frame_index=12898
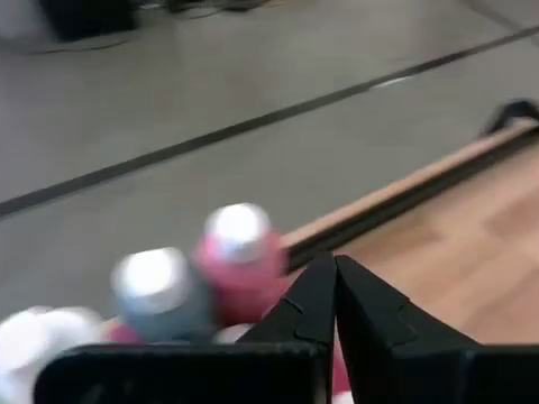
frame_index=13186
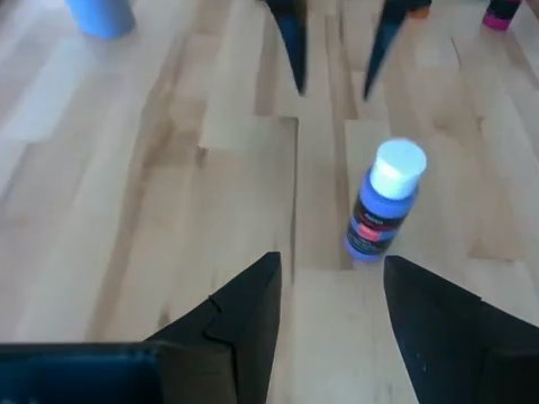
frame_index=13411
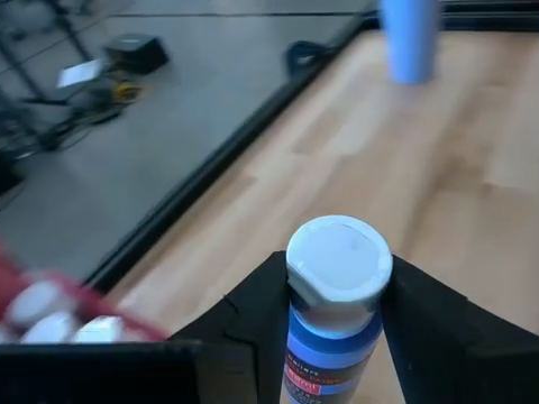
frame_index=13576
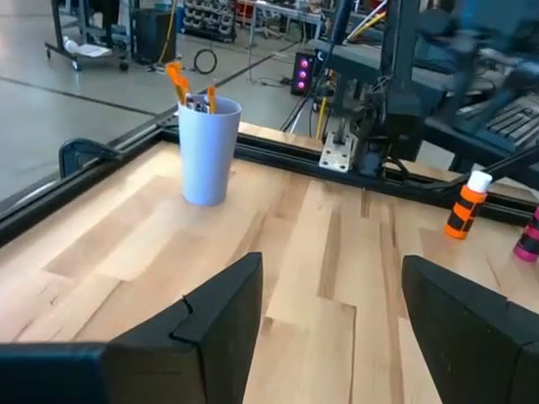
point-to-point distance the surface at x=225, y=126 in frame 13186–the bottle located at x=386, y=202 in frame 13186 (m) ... 0.19
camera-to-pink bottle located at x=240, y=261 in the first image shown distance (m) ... 0.21
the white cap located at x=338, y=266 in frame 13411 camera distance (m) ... 0.09
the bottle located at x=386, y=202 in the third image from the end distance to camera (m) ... 0.20
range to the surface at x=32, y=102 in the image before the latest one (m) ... 2.97
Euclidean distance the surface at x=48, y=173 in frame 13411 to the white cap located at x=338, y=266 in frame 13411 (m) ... 2.66
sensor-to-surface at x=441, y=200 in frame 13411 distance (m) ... 0.33
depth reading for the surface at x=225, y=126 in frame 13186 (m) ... 0.34
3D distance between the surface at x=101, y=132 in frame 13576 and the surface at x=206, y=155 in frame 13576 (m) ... 2.47
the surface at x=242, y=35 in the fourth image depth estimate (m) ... 5.60
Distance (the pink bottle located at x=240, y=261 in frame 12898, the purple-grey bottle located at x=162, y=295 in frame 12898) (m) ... 0.05
